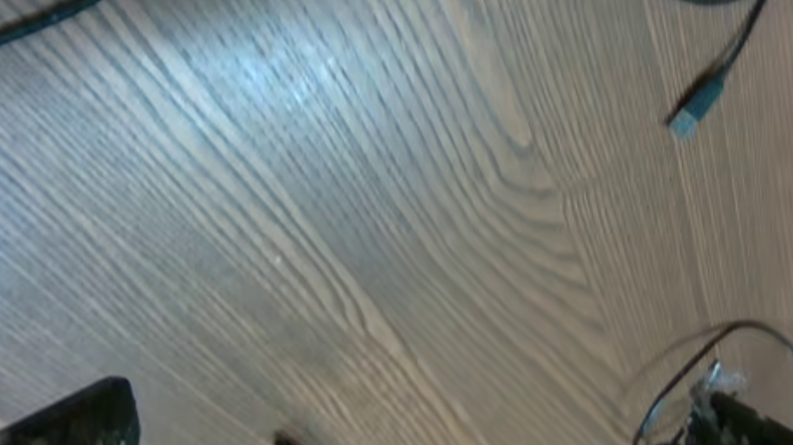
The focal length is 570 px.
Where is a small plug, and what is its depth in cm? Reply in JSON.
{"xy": [705, 91], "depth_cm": 34.2}
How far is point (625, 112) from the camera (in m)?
0.328
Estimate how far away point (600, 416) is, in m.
0.477
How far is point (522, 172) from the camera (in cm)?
31.5
